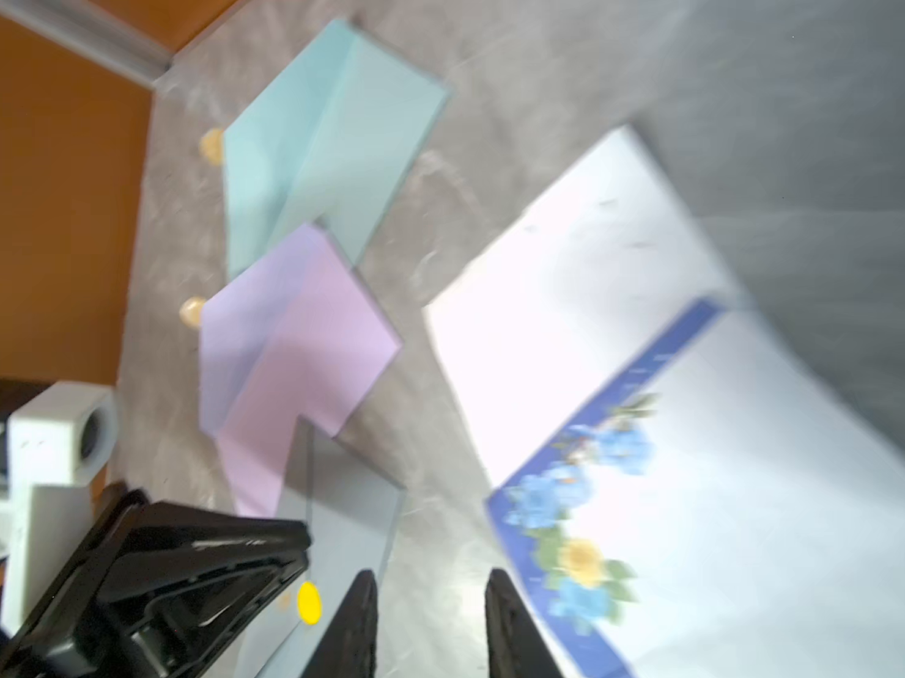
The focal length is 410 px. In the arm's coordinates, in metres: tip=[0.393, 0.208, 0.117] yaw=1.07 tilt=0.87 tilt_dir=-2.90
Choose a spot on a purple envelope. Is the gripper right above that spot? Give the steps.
Purple envelope: at (300, 356)
Where the gripper would land: (589, 512)
Gap right in the image ~ -0.216 m
Gap up in the image ~ 0.081 m
Image right, in the arm's axes = (cos(yaw), sin(yaw)) = (cos(1.07), sin(1.07)) = (0.480, 0.877)
Image up, in the arm's axes = (-sin(yaw), cos(yaw)) = (-0.877, 0.480)
Move = gap right * image right + gap up * image up = -0.216 * (0.480, 0.877) + 0.081 * (-0.877, 0.480) = (-0.175, -0.151) m
New position = tip + move = (0.393, 0.208) + (-0.175, -0.151) = (0.218, 0.057) m
Distance to move = sqrt((-0.175)**2 + (-0.151)**2) = 0.231 m
Lined up (within 0.02 m)? 0.231 >= 0.02, so no
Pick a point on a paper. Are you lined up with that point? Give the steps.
Paper: at (746, 508)
Where the gripper would land: (589, 512)
Gap right in the image ~ 0.055 m
Gap up in the image ~ 0.008 m
Image right, in the arm's axes = (cos(yaw), sin(yaw)) = (cos(1.07), sin(1.07)) = (0.480, 0.877)
Image up, in the arm's axes = (-sin(yaw), cos(yaw)) = (-0.877, 0.480)
Move = gap right * image right + gap up * image up = 0.055 * (0.480, 0.877) + 0.008 * (-0.877, 0.480) = (0.019, 0.052) m
New position = tip + move = (0.393, 0.208) + (0.019, 0.052) = (0.412, 0.260) m
Distance to move = sqrt(0.019**2 + 0.052**2) = 0.055 m
Lined up (within 0.02 m)? 0.055 >= 0.02, so no
